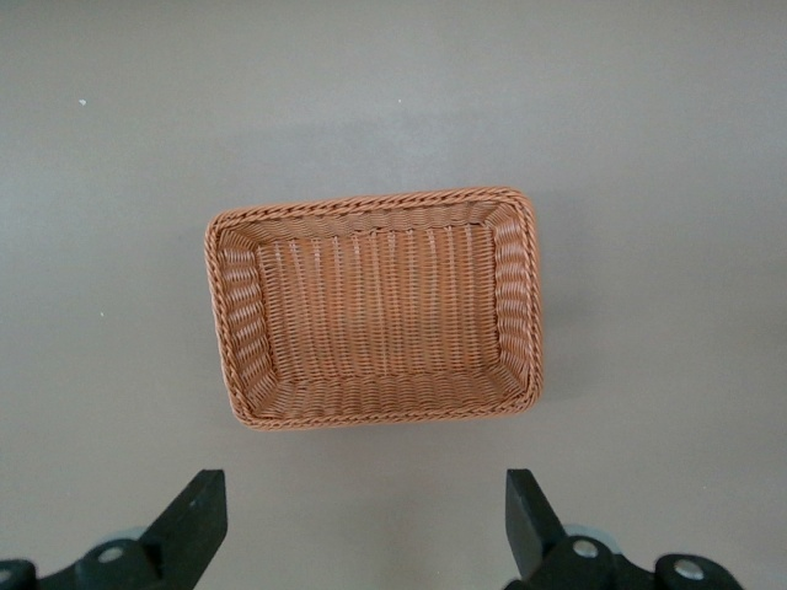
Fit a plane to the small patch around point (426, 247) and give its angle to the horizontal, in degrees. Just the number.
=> 1
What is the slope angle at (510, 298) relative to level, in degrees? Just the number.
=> 64
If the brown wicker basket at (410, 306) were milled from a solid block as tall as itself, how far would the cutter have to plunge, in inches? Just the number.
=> 2.2
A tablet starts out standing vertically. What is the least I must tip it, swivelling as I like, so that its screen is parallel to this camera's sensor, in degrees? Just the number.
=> 81
